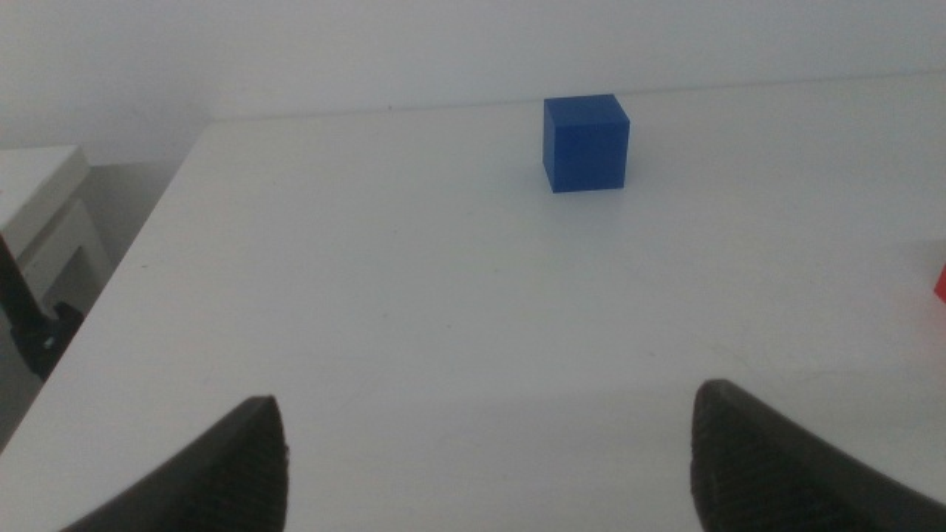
> how far ahead along the gripper direction is the blue cube at (587, 142)
A) 0.342 m B) 0.184 m
A) 0.342 m
> So if I just push forward from here, do I pass within 0.05 m of the blue cube at (587, 142)?
A) No B) Yes
A) No
> How far to the left or right of where the gripper is pointing is the red cube at (942, 281)?
A) 0.246 m right B) 0.246 m left
A) 0.246 m right
> What's the along-axis gap between the gripper tips and the red cube at (942, 281)?
A) 0.346 m B) 0.230 m C) 0.152 m
B) 0.230 m
